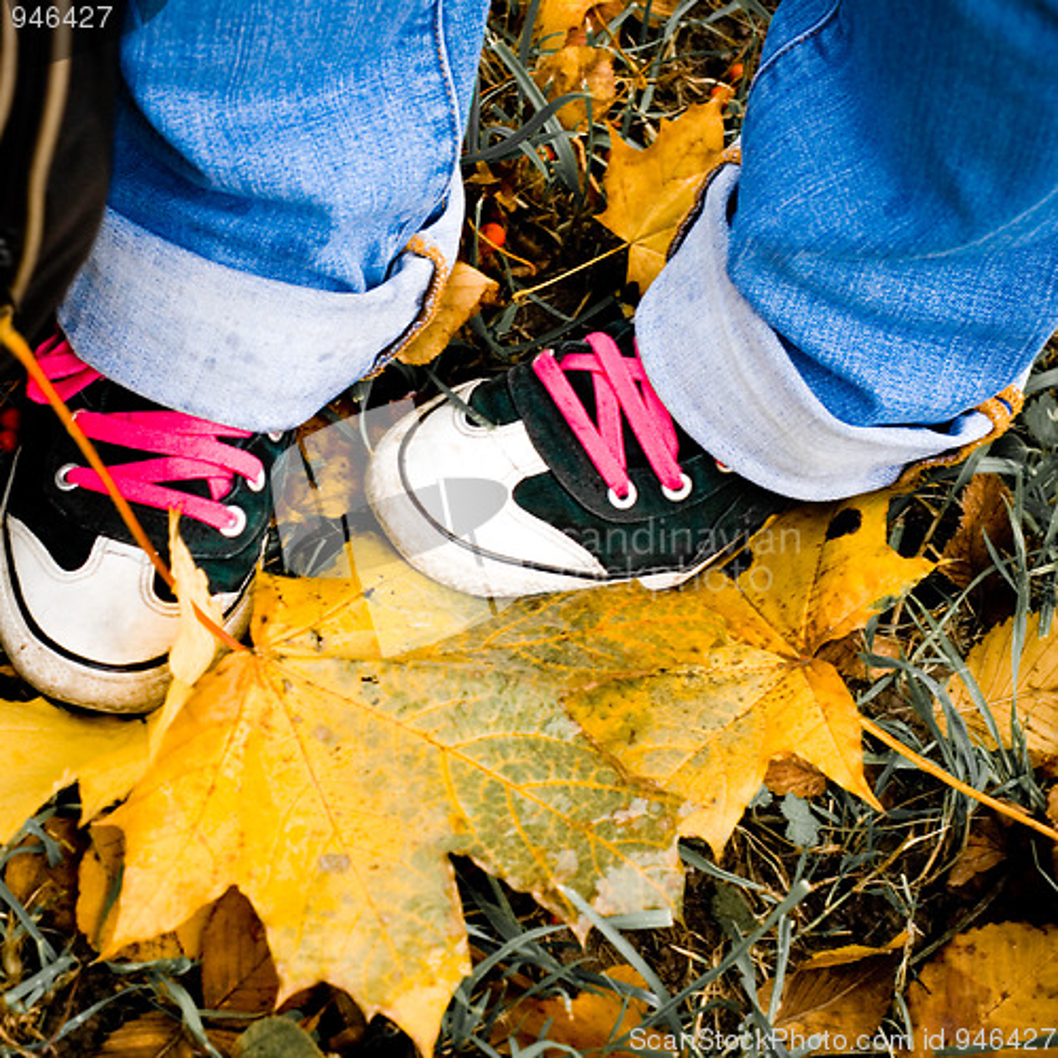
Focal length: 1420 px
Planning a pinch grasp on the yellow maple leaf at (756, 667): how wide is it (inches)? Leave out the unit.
4.3
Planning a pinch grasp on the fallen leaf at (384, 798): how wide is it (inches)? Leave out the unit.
5.8
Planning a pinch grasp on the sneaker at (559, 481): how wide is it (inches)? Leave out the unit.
3.1
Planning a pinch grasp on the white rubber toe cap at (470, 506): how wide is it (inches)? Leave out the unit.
2.1
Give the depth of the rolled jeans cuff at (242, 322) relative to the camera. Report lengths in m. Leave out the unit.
0.399
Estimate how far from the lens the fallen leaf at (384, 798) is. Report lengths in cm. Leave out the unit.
38.2
